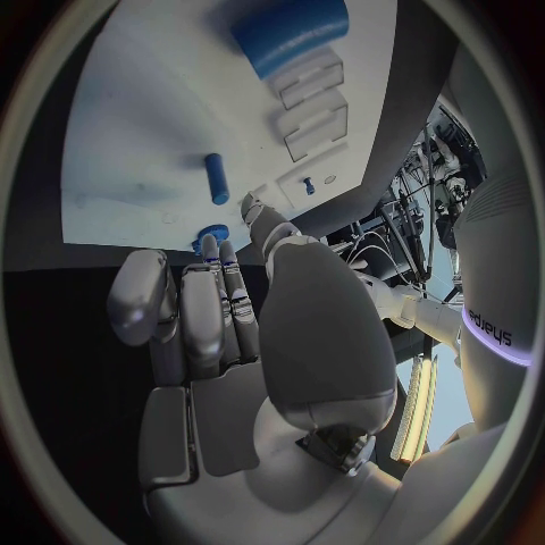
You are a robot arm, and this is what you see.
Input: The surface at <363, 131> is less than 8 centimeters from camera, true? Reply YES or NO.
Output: NO
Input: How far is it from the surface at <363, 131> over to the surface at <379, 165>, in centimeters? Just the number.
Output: 14.2
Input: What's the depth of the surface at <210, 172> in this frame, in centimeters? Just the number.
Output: 11.9
